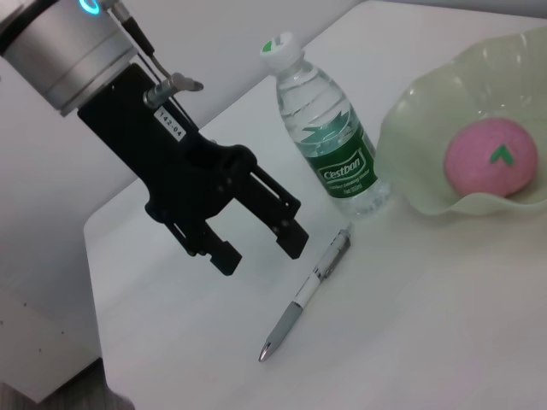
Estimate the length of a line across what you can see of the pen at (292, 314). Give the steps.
True size ≈ 13.9 cm
Opposite edges: (260, 361), (350, 231)
Size in pixels = √((350 - 260)² + (361 - 231)²) = 158 px
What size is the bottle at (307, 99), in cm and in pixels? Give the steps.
True size ≈ 17.9 cm
Opposite edges: (269, 41), (378, 208)
Size in pixels = √((378 - 269)² + (208 - 41)²) = 199 px
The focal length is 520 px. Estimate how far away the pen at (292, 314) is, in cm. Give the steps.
Distance = focal length · true size / size in pixels = 520 · 13.9 / 158 = 45.7 cm
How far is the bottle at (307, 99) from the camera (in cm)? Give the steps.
Distance = focal length · true size / size in pixels = 520 · 17.9 / 199 = 46.8 cm
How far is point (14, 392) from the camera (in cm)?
200.1
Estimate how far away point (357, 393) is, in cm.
36.1
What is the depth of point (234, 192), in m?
0.36
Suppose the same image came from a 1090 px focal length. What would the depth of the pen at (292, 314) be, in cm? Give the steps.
Distance = focal length · true size / size in pixels = 1090 · 13.9 / 158 = 95.9 cm
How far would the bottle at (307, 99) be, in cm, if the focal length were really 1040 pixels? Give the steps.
Distance = focal length · true size / size in pixels = 1040 · 17.9 / 199 = 93.5 cm
